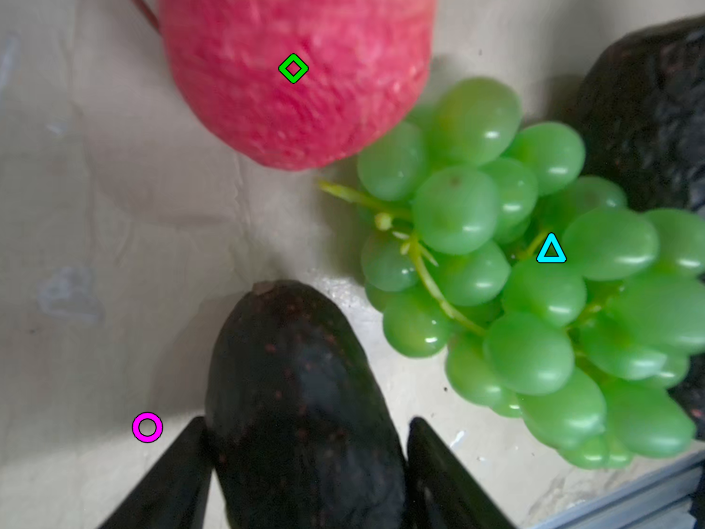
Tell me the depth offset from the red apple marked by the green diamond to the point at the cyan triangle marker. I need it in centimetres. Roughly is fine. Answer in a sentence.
Along the optical axis, the point at the cyan triangle marker lies beyond the red apple marked by the green diamond by 5 cm.

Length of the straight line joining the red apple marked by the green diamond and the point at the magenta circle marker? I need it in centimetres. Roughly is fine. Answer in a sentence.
The distance separating the red apple marked by the green diamond and the point at the magenta circle marker is roughly 11 cm.

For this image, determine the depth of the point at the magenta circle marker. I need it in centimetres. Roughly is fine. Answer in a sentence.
From the lens, the point at the magenta circle marker is about 10 cm away.

